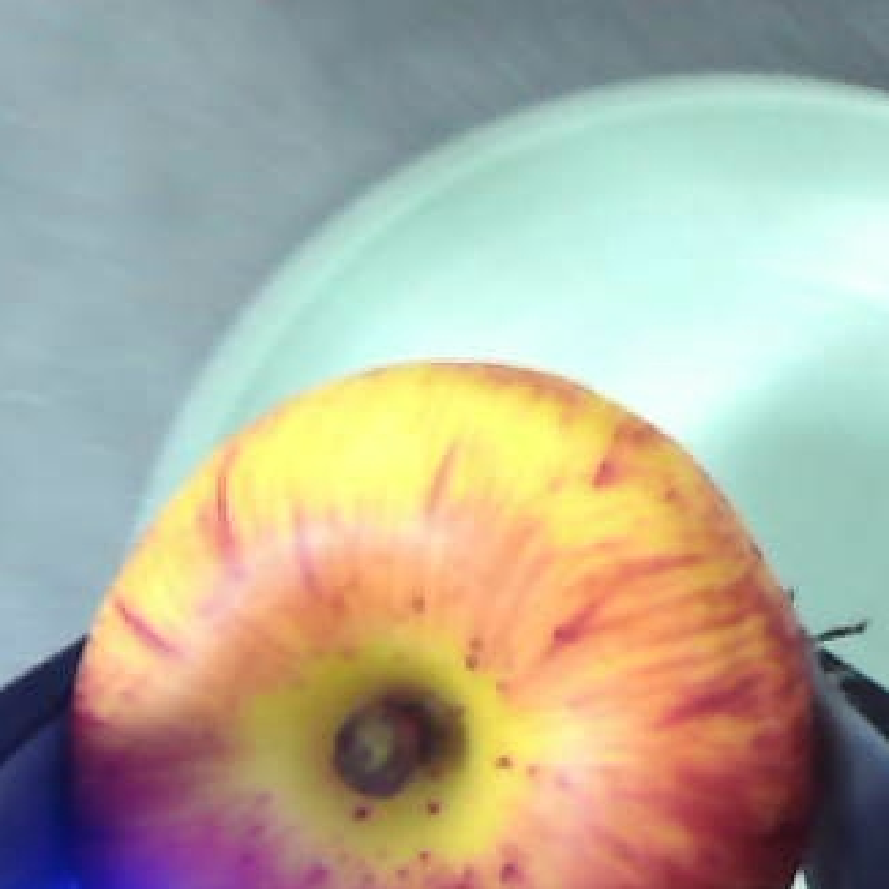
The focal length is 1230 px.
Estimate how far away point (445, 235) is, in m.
0.235
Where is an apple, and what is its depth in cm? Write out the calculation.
Pixel: (445, 680)
Edge pixels: (71, 728), (810, 721)
Size in the image = sqrt((810 - 71)^2 + (728 - 721)^2) = 739 px
Actual size: about 6.4 cm
Distance = focal length * actual size / size in the image = 1230 * 6.4 / 739 = 10.7 cm
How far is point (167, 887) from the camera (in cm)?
9.9
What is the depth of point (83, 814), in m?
0.106
